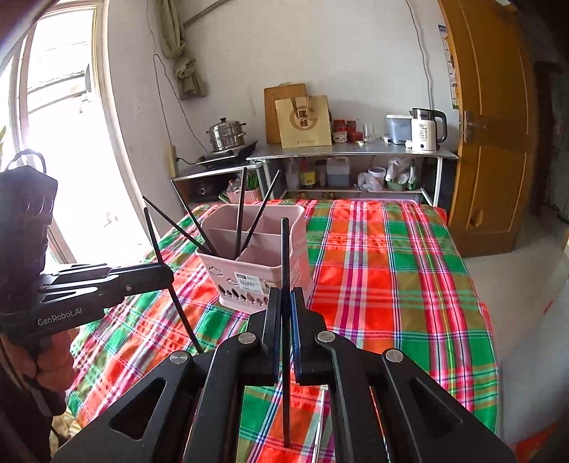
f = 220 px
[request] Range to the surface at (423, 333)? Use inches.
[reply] 9.1 in
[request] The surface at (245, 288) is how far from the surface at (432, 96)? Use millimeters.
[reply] 1672 mm
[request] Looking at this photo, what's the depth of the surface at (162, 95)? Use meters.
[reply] 1.187 m
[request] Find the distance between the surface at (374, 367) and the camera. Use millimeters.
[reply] 61 mm
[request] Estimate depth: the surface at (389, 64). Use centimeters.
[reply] 103.3 cm
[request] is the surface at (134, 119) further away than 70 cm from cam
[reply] Yes
